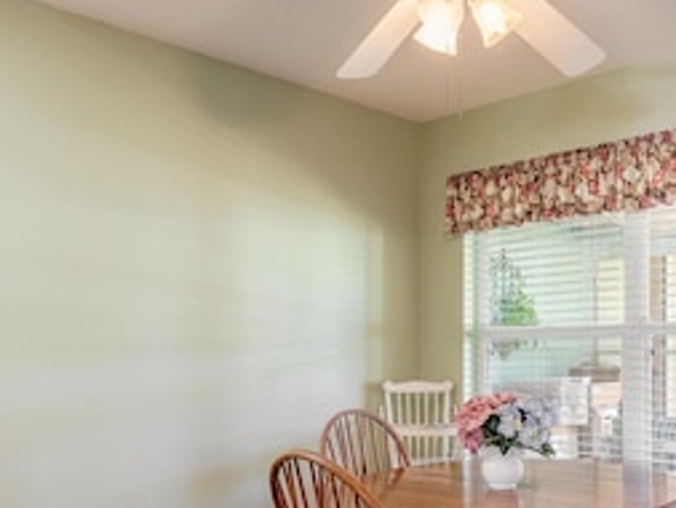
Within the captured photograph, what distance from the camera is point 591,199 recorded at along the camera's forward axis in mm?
3451

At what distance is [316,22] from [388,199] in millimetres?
1335

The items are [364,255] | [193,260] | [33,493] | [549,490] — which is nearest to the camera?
[549,490]

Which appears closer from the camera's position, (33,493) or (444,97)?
(33,493)

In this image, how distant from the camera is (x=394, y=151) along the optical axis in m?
4.31

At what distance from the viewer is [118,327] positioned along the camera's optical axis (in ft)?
10.4

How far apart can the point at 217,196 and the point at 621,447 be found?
7.39 feet

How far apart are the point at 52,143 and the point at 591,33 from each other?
2212 millimetres

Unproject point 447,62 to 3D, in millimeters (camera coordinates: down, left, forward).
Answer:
(-875, -541, 3525)

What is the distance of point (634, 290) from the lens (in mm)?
3354

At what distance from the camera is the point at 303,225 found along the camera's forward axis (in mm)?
3820

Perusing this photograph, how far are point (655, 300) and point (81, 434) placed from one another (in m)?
2.57

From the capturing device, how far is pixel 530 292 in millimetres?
3839

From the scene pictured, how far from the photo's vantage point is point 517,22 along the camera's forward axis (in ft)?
6.87

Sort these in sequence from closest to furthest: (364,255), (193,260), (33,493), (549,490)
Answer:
(549,490) < (33,493) < (193,260) < (364,255)

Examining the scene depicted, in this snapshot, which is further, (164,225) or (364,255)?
(364,255)

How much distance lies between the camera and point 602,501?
2011mm

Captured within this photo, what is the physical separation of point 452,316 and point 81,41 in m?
2.22

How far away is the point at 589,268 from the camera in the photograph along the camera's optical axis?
3.59 metres

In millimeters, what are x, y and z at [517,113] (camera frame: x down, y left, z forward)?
(-734, -982, 3934)

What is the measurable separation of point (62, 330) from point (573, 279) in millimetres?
2364

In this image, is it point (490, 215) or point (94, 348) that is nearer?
point (94, 348)

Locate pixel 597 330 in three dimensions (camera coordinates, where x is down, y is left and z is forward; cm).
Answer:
(38, -131, 349)
